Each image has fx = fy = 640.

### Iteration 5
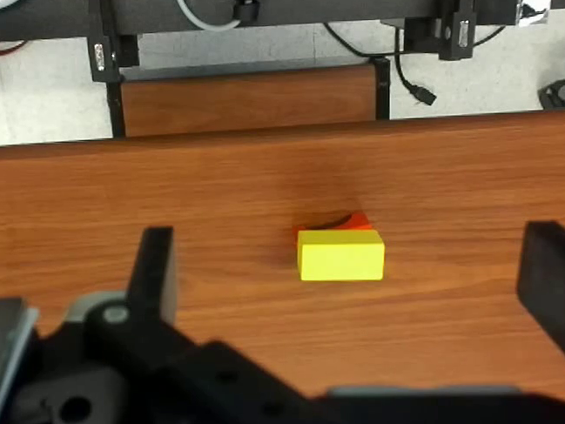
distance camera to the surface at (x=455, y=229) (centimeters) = 54.1
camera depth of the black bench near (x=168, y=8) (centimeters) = 49.0
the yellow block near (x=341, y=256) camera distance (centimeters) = 47.7
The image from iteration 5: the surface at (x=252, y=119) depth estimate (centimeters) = 118.3

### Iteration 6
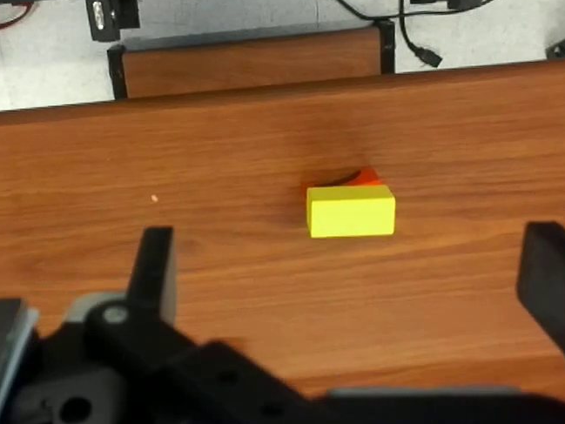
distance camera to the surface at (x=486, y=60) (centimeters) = 130.7
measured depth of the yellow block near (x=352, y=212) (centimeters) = 46.7
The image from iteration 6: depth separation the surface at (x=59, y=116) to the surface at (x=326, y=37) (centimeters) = 66.5
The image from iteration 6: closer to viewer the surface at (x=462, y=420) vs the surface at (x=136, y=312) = surface at (x=462, y=420)
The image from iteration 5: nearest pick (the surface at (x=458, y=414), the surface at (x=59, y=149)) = surface at (x=458, y=414)
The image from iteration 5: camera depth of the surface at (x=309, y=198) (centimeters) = 52.2
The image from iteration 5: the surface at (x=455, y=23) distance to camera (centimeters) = 49.4
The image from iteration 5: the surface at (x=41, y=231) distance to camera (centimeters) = 51.5
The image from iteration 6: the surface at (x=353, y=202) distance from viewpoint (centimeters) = 46.6
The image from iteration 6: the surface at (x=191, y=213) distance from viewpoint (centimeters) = 52.1
